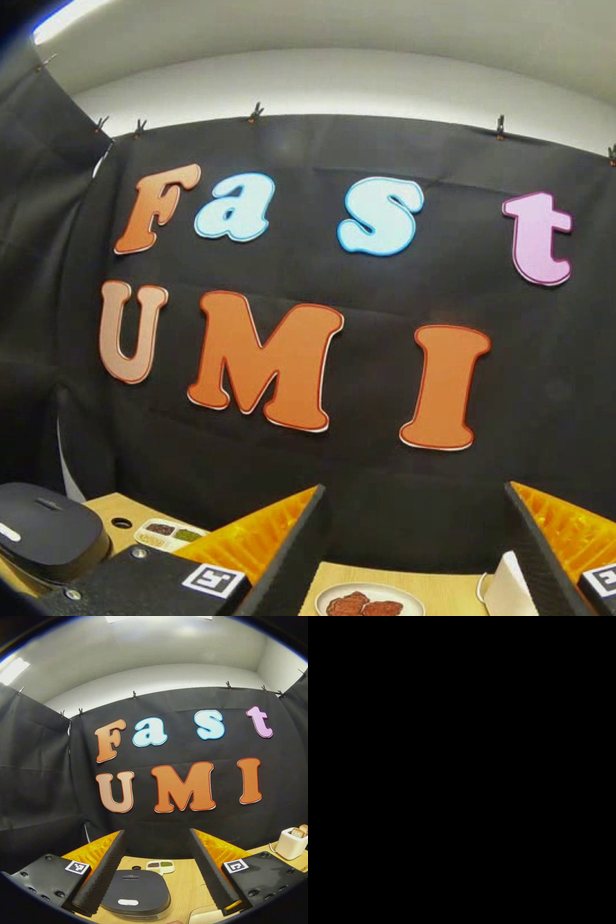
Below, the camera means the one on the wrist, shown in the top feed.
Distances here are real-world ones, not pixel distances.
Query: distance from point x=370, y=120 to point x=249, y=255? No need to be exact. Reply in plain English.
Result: Around 554 mm, point to point.
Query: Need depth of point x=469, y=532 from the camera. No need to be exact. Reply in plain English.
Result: 609 mm from the camera.
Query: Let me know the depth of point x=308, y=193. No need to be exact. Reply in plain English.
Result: Point x=308, y=193 sits about 889 mm away.
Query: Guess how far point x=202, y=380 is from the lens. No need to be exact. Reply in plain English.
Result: 847 mm.
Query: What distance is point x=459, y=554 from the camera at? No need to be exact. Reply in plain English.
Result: Depth: 599 mm.
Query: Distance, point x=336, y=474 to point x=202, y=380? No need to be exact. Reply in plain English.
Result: It comes to 396 mm.
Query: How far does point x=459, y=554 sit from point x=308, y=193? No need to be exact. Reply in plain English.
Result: 1064 mm or so.
